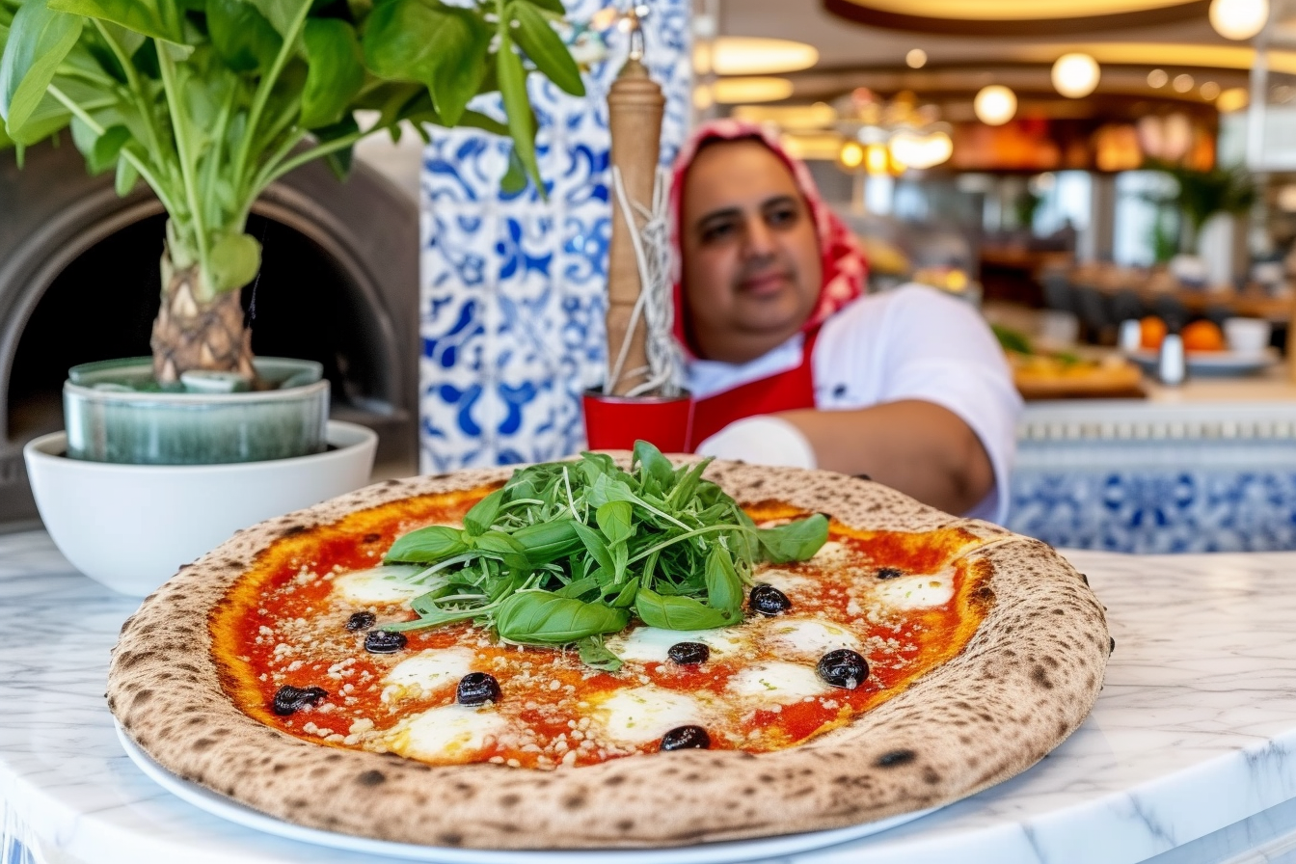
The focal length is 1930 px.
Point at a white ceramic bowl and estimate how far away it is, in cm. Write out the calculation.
Location: (176, 504)
Edge pixels: (44, 523), (371, 471)
Size in pixels = √((371 - 44)² + (523 - 471)²) = 331 px
True size ≈ 14.8 cm
Depth = focal length × true size / size in pixels = 1930 × 14.8 / 331 = 86.3 cm
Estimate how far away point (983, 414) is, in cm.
128.1
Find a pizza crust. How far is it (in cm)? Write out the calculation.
Location: (660, 789)
Edge pixels: (123, 727), (1095, 688)
Size in pixels = √((1095 - 123)² + (727 - 688)²) = 973 px
True size ≈ 31.8 cm
Depth = focal length × true size / size in pixels = 1930 × 31.8 / 973 = 63.1 cm
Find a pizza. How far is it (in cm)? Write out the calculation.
Location: (613, 701)
Edge pixels: (108, 693), (1103, 655)
Size in pixels = √((1103 - 108)² + (693 - 655)²) = 996 px
True size ≈ 35.7 cm
Depth = focal length × true size / size in pixels = 1930 × 35.7 / 996 = 69.2 cm
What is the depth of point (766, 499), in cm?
89.0
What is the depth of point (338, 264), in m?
1.157
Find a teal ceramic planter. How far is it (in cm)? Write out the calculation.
Location: (193, 415)
Edge pixels: (64, 415), (326, 415)
Size in pixels = 326 - 64 = 262 px
True size ≈ 12.0 cm
Depth = focal length × true size / size in pixels = 1930 × 12.0 / 262 = 88.4 cm
